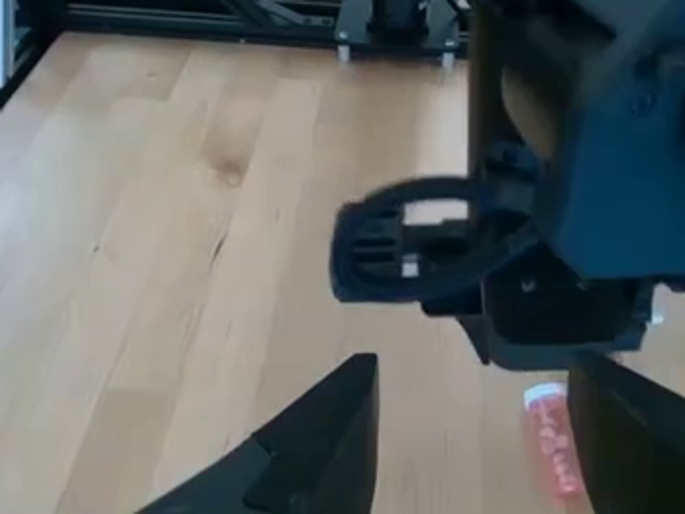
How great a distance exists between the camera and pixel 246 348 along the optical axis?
428mm

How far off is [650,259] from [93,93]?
589mm

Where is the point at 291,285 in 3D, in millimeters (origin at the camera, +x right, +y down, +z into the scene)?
(-35, 21, 465)

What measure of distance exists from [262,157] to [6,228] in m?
0.200

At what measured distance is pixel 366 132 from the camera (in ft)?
1.928

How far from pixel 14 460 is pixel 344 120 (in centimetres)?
37.7

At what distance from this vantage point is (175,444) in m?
0.382

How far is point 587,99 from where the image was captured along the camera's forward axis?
0.472 ft

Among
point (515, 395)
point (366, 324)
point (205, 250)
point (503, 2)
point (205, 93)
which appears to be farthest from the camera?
point (205, 93)

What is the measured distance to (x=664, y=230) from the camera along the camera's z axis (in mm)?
158

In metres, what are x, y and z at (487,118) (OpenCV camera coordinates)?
(0.054, -0.051, 0.233)

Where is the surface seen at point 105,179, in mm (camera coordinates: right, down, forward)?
(-191, -63, 550)

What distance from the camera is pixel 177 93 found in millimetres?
634

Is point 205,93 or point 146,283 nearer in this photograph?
point 146,283

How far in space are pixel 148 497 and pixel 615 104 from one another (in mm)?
323

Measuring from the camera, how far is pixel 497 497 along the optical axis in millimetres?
350

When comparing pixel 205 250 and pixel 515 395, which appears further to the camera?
pixel 205 250

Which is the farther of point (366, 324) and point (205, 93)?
point (205, 93)

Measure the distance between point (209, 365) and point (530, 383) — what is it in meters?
0.208

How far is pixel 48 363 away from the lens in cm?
42.5

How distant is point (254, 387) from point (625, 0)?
0.320 m

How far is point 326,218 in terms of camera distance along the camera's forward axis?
51.1cm

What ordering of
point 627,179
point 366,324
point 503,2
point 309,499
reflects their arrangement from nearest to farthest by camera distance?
point 309,499
point 627,179
point 503,2
point 366,324
